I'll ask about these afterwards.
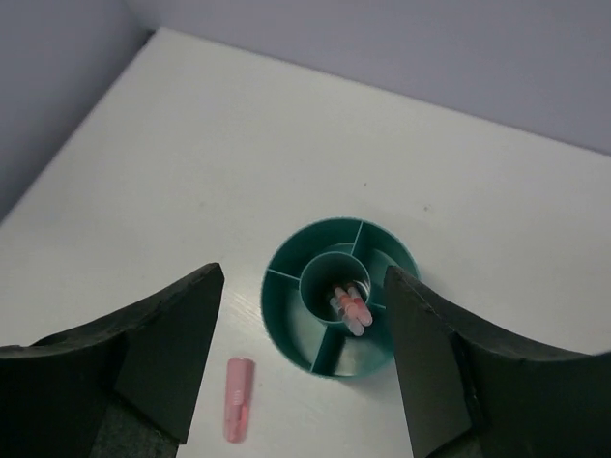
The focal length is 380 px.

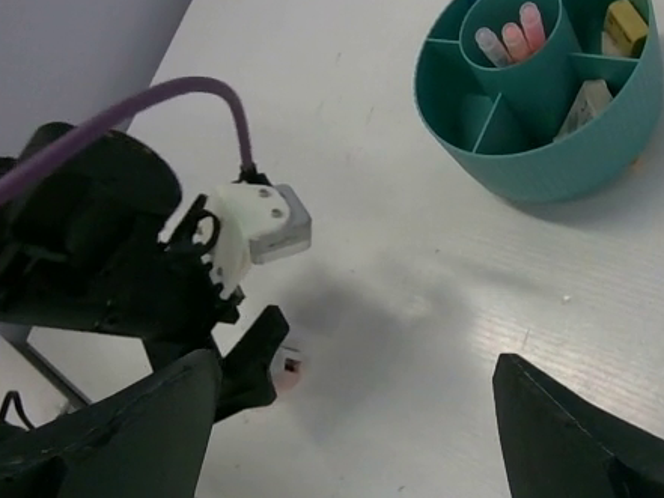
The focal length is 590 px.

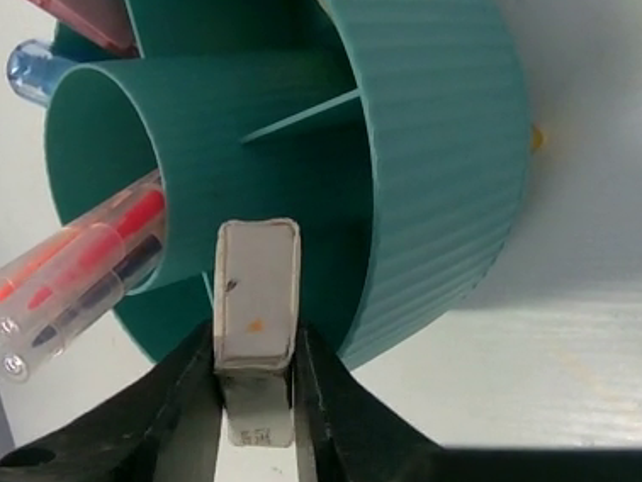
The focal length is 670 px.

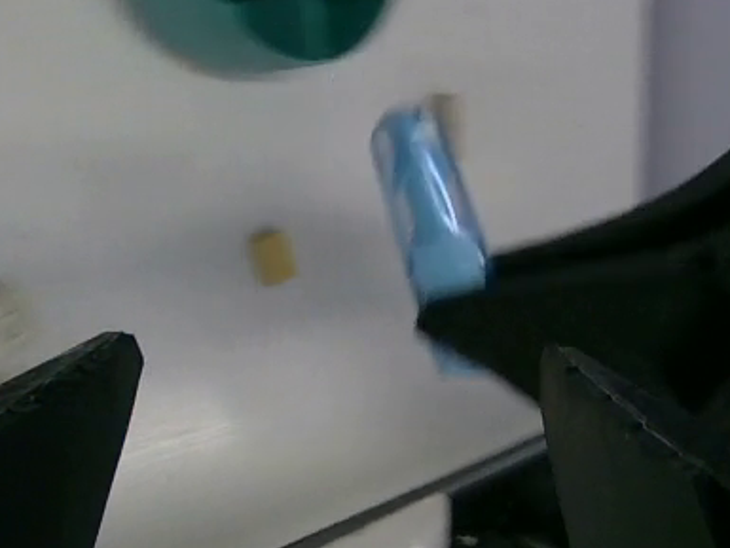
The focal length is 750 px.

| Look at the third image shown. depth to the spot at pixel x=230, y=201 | 16.9 cm |
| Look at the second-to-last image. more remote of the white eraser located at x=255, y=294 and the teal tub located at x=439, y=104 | The teal tub |
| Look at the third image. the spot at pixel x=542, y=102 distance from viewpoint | 21.1 cm |
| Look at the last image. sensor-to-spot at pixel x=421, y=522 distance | 62.7 cm |
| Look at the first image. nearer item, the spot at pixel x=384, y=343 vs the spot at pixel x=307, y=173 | The spot at pixel x=384, y=343 |
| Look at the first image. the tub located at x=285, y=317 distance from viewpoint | 40.9 cm |
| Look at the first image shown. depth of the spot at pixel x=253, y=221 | 50.1 cm |
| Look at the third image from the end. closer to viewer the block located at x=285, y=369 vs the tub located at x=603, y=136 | The tub |
